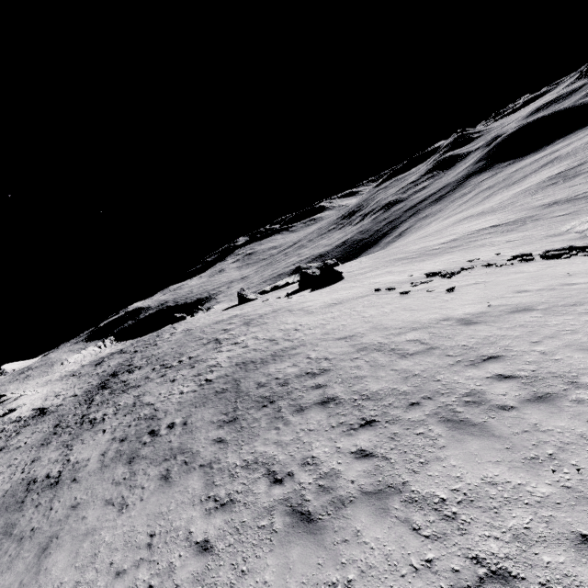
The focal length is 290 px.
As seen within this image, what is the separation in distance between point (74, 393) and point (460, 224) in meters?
65.5

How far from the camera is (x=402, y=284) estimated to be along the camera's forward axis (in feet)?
77.4

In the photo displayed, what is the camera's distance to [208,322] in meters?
36.2

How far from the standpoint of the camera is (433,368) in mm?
9227

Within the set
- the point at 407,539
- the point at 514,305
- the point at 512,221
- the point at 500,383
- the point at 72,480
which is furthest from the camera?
the point at 512,221

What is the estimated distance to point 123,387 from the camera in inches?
1011

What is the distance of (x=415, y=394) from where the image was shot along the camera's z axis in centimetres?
835

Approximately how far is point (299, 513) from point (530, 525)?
4.12 meters

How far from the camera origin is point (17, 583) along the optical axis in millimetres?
8391

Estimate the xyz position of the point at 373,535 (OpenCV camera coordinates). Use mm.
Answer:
(1419, 4307, 5250)

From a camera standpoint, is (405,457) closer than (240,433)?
Yes

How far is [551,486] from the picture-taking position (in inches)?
188

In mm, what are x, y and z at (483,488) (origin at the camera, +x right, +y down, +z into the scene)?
(3345, 3426, 5184)

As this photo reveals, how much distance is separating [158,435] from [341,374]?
8933mm

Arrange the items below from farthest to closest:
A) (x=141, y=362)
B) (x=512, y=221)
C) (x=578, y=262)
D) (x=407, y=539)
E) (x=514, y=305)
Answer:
(x=512, y=221)
(x=141, y=362)
(x=578, y=262)
(x=514, y=305)
(x=407, y=539)

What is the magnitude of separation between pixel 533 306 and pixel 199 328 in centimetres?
3134

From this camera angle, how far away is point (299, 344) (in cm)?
1616

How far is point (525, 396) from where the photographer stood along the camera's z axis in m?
6.72

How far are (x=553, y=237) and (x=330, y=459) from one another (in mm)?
31830

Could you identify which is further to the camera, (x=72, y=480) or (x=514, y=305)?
(x=72, y=480)

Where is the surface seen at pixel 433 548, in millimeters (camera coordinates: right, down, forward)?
(2212, 4037, 4672)

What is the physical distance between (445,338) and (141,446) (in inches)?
538

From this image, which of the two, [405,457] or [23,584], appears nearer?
[405,457]
